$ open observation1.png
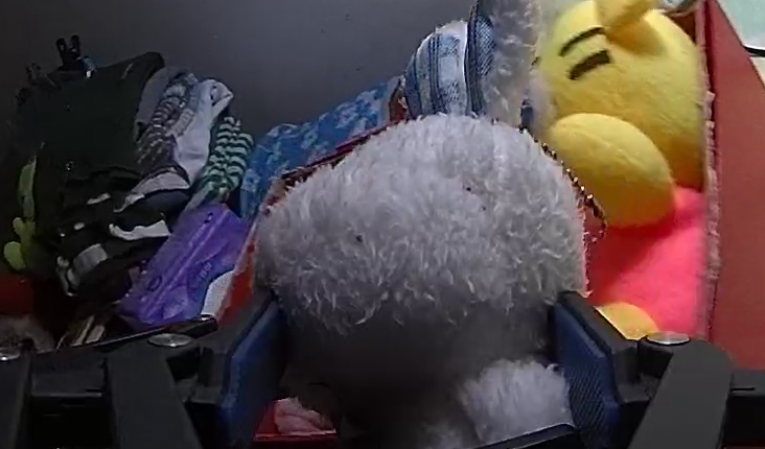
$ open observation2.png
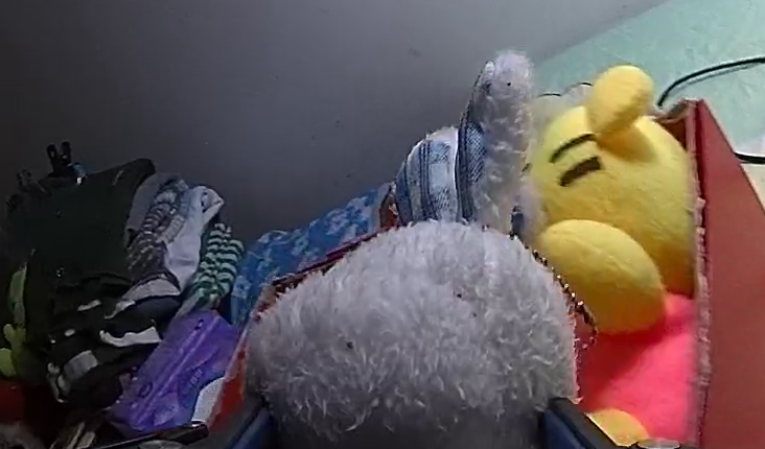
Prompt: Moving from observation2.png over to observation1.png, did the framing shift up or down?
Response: down

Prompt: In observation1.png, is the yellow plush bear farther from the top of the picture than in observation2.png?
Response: no

